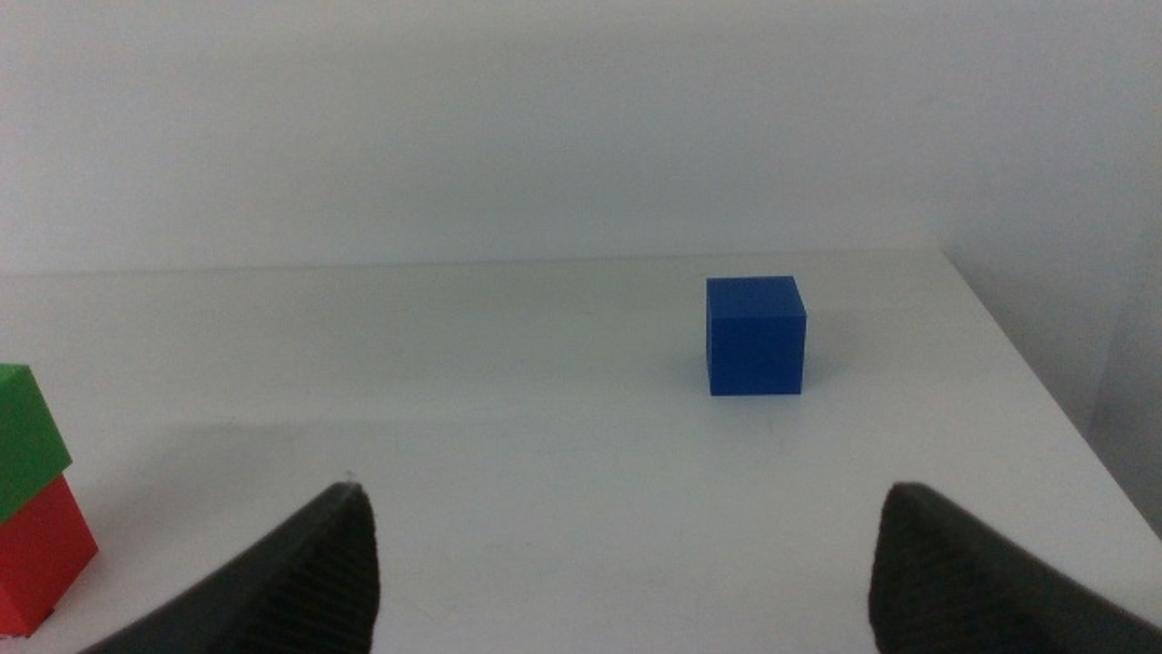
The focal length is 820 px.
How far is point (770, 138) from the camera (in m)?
0.59
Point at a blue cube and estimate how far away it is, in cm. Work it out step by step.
Position in the image: (758, 335)
Opposite edges: (757, 277), (757, 395)
Size in pixels = 395 - 277 = 118 px
Actual size ≈ 6.7 cm
Depth = focal length · actual size / size in pixels = 820 · 6.7 / 118 = 46.6 cm
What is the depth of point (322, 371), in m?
0.52
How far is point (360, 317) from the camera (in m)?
0.58
